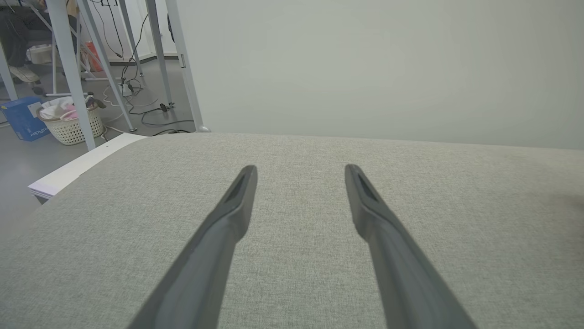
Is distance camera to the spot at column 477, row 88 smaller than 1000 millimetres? Yes
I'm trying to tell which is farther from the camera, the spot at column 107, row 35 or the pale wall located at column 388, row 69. The spot at column 107, row 35
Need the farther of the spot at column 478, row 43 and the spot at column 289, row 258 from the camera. The spot at column 478, row 43
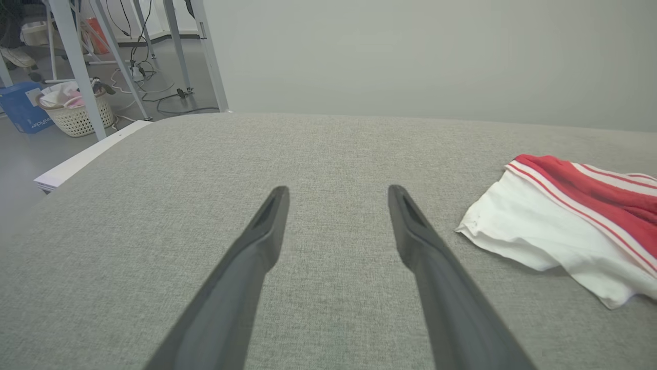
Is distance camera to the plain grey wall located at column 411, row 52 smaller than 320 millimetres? No
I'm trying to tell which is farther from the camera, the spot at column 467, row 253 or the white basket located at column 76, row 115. The white basket located at column 76, row 115
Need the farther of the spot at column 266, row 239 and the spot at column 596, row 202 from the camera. The spot at column 596, row 202
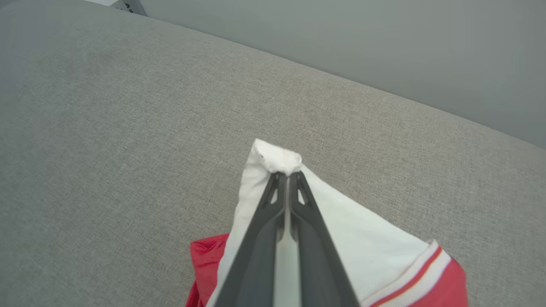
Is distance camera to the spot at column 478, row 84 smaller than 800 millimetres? Yes
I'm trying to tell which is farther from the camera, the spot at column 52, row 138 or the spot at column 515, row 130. The spot at column 515, row 130
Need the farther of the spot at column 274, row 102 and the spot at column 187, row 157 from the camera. The spot at column 274, row 102
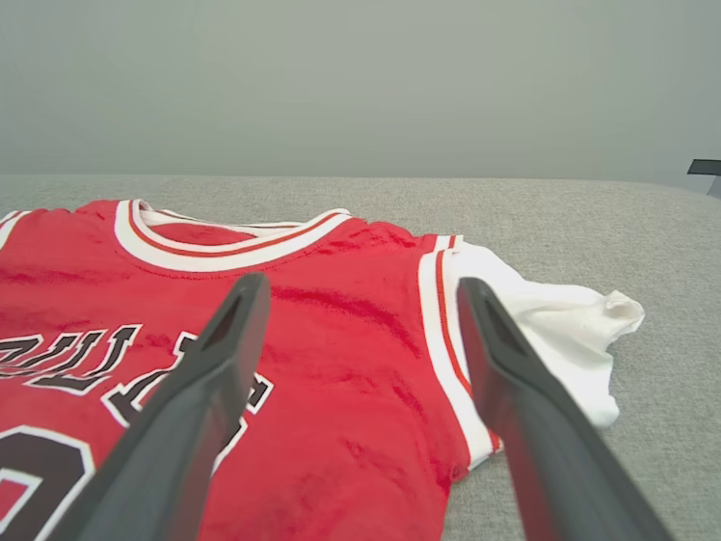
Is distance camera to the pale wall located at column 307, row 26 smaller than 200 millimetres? No
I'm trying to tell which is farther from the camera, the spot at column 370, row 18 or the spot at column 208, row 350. The spot at column 370, row 18
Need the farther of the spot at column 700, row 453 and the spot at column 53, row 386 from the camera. The spot at column 700, row 453
